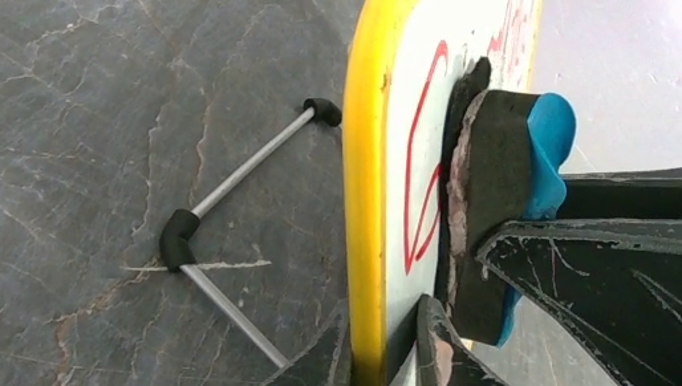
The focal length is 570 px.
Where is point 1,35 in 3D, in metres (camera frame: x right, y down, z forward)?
(-0.119, -0.055, 0.219)

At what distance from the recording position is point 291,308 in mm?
258

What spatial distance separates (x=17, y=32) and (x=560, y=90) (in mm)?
467

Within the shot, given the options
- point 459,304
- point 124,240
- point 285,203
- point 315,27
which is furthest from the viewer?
point 315,27

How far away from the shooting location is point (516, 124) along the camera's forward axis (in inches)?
5.07

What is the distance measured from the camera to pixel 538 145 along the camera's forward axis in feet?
0.422

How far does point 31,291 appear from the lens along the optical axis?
0.608ft

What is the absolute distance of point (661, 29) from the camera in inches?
19.43

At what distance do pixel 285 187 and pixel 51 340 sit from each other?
13.4 centimetres

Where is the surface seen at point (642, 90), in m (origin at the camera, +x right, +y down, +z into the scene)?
(0.285, -0.097, 0.524)

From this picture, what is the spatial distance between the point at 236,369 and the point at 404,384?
0.382ft

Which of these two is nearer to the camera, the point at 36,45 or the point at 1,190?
the point at 1,190

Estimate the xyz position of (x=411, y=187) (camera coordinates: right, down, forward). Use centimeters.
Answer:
(1.4, -0.1, 10.8)

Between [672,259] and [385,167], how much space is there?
7.9cm

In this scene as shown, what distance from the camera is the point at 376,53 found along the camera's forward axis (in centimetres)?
8.2

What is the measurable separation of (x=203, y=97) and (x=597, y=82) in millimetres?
406

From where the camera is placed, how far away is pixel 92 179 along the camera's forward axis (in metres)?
0.217

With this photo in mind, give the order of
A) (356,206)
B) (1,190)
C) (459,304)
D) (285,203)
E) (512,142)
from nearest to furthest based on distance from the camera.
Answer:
(356,206), (512,142), (459,304), (1,190), (285,203)

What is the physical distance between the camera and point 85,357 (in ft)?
0.613

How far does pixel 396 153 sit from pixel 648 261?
7.4 centimetres

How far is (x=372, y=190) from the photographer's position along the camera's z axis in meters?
0.089

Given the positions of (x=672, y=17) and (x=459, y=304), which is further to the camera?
(x=672, y=17)

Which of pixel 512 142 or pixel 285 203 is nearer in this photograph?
pixel 512 142
